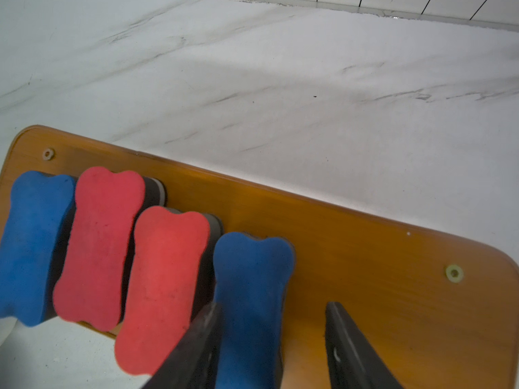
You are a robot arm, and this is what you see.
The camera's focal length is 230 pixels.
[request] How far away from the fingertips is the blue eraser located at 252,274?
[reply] approximately 1.8 centimetres
